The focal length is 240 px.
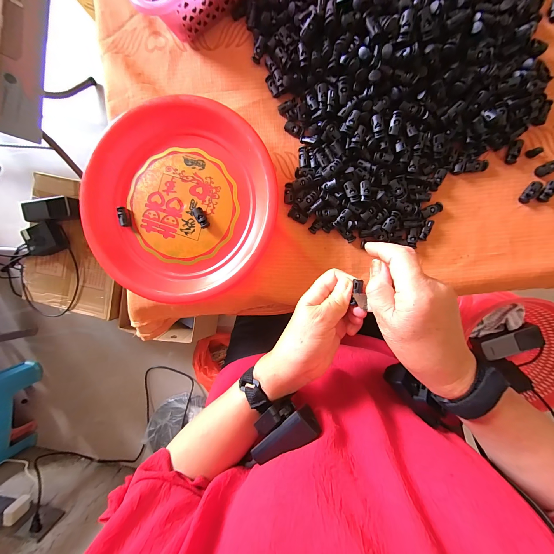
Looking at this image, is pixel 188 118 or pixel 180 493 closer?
pixel 180 493

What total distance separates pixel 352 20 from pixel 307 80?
2.74 inches

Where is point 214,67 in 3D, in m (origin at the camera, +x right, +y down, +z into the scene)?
(-0.087, -0.292, 0.338)

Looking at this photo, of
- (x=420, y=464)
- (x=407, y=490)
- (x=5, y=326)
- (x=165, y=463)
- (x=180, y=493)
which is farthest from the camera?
(x=5, y=326)

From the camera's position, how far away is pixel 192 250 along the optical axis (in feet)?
1.102

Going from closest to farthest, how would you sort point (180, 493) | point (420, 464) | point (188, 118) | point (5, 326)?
point (420, 464) → point (180, 493) → point (188, 118) → point (5, 326)

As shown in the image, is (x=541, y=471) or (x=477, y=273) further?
(x=477, y=273)

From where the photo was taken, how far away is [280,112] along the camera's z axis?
0.328m

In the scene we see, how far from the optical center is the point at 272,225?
0.305 metres

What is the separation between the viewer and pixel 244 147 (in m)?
0.310

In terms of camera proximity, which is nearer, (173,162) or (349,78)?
(349,78)

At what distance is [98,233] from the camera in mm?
330

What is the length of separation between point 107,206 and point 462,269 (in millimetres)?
492

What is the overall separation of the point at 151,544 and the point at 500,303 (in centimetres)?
76.0

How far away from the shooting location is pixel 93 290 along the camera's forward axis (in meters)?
0.701

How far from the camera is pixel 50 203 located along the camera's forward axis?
648 mm

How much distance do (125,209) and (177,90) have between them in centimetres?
18.3

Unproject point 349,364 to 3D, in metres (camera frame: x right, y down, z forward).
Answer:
(0.099, 0.120, 0.332)

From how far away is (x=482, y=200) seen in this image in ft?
1.042

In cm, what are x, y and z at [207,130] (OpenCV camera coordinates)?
(-9.2, -19.3, 31.9)

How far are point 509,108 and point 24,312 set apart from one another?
1493 mm

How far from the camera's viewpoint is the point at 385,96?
290 mm

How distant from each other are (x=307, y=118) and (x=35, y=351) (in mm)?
1247
